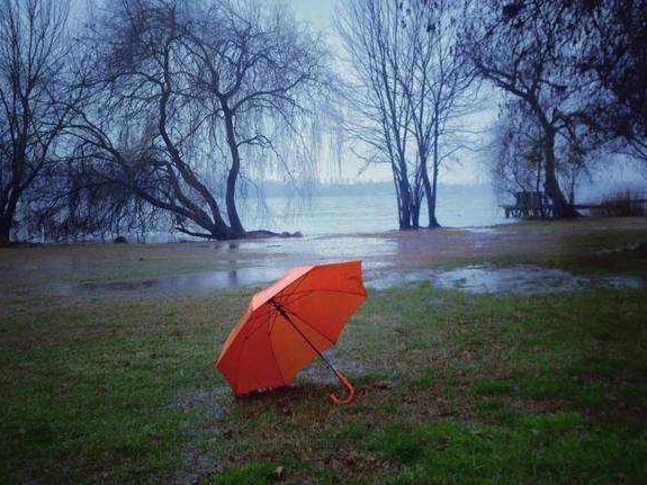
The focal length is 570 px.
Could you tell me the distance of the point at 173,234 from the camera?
75.6 feet

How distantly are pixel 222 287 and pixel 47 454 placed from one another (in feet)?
22.0

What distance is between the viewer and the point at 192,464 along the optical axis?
3.37 metres

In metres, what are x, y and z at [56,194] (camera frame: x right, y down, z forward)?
(-9.57, -1.74, 20.53)

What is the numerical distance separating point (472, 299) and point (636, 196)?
2558cm

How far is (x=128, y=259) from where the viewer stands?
15547 millimetres

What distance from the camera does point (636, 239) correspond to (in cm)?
1542

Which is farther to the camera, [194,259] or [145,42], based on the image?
[145,42]

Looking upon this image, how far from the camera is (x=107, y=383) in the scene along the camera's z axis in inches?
193

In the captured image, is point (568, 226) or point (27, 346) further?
point (568, 226)

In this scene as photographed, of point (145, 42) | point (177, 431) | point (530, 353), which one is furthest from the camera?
point (145, 42)

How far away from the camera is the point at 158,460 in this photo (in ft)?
11.2

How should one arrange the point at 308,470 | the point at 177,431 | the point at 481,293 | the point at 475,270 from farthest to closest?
the point at 475,270
the point at 481,293
the point at 177,431
the point at 308,470

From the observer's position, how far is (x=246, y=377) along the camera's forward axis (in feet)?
14.2

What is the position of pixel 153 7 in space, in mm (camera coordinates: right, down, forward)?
(-6122, -8472, 20623)

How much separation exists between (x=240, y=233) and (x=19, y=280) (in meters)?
11.9

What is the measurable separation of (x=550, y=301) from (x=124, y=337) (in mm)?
5326

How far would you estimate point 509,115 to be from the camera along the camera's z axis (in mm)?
11026

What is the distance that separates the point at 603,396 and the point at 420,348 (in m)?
1.89

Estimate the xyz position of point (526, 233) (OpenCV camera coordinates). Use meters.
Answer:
(7.20, -0.32, 20.40)

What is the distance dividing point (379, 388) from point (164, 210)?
60.5ft

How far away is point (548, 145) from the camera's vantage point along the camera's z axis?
25.8 metres

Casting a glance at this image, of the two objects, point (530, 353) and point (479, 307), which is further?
point (479, 307)
